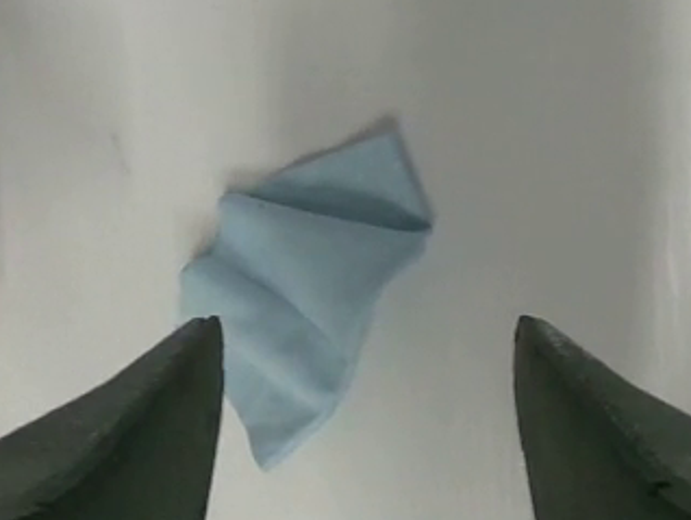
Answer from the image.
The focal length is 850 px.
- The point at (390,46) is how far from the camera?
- 25.2 cm
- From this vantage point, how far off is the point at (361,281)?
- 26.8 cm
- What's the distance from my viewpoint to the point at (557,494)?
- 11.0 cm
